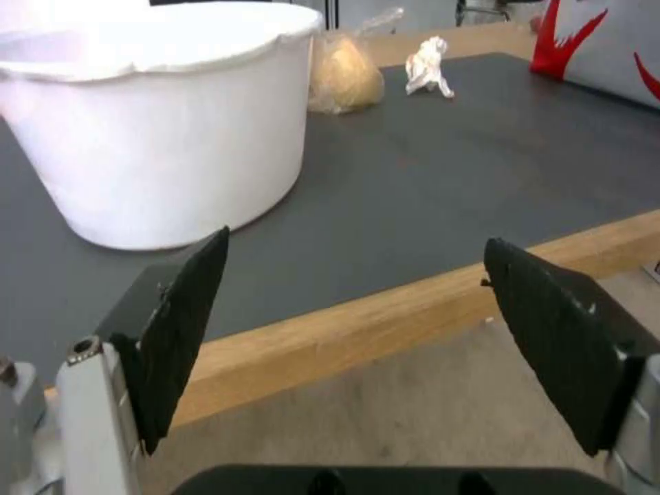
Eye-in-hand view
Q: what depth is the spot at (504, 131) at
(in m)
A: about 0.348 meters
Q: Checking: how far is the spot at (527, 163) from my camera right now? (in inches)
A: about 11.7 inches
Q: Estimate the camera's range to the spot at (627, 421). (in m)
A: about 0.069 meters
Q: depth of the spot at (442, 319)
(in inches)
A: about 7.6 inches
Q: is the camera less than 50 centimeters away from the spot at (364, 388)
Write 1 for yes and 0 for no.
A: 0
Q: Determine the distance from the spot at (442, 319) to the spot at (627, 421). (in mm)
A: about 124 millimeters
